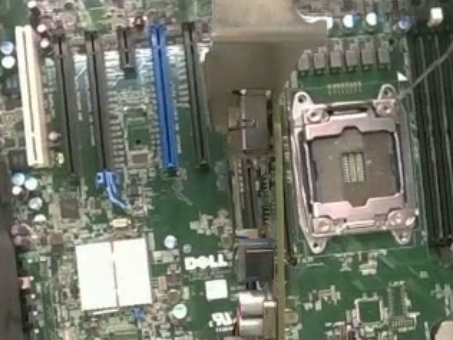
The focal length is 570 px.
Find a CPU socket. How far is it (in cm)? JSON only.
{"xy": [349, 147], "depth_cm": 36.0}
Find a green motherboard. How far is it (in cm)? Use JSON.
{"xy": [372, 297], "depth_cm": 36.3}
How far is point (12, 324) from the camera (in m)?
0.320
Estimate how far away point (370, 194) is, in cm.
36.0
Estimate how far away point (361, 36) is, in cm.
36.2
